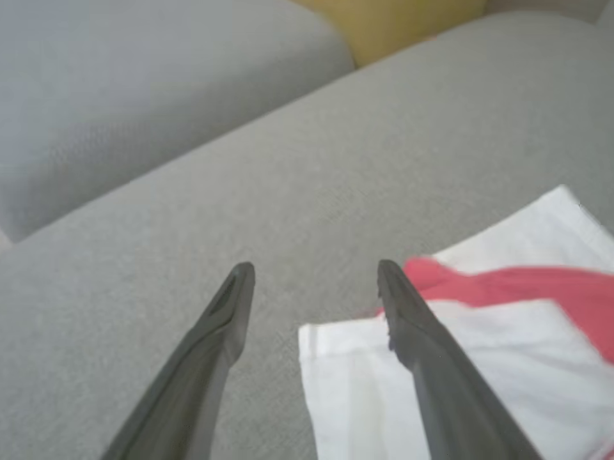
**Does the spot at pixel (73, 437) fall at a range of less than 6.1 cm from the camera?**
No

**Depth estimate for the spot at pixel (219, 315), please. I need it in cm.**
Somewhere near 8.0 cm.

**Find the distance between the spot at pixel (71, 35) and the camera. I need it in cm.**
43.4 cm from the camera.

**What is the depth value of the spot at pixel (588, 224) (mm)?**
200 mm or so.

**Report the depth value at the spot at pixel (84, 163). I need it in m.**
The spot at pixel (84, 163) sits about 0.349 m away.

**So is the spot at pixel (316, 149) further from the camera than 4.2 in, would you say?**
Yes

